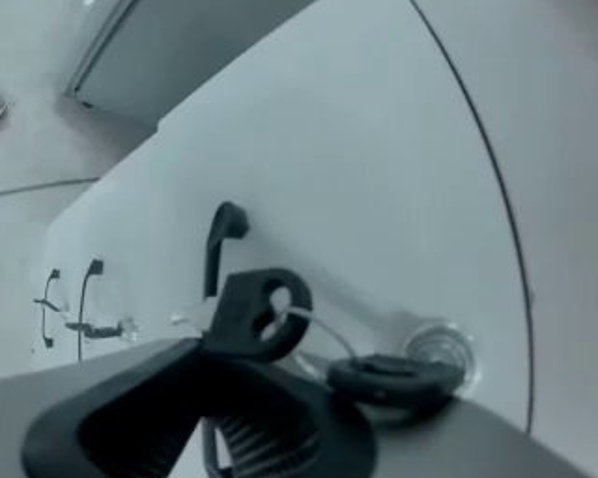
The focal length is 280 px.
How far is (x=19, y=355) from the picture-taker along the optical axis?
33.6 centimetres

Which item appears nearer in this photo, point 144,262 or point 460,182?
point 460,182

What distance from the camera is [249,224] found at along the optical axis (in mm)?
127

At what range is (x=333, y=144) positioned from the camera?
0.324 ft

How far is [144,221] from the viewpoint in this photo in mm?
169

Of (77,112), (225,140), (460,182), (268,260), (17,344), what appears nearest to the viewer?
(460,182)

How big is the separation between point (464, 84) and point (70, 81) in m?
0.669

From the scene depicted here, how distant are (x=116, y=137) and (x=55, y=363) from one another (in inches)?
21.74

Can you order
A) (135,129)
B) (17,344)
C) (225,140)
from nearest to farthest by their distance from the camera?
(225,140) < (17,344) < (135,129)

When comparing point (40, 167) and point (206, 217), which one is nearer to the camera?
point (206, 217)

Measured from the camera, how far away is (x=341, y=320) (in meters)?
0.094

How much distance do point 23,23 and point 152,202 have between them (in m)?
0.731

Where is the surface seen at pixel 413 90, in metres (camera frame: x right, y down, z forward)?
(0.040, -0.046, 0.086)

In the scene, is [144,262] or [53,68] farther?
[53,68]

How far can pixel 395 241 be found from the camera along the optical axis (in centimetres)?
8.4

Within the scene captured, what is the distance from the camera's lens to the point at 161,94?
51.7 cm

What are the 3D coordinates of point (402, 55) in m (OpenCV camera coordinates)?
(0.040, -0.062, 0.088)

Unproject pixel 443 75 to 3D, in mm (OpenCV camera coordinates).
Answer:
(49, -49, 81)

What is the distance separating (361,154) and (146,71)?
0.556m

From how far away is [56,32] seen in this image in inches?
16.27

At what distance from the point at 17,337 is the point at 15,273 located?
119 millimetres

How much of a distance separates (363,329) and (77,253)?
310 mm

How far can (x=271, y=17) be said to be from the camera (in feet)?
1.280
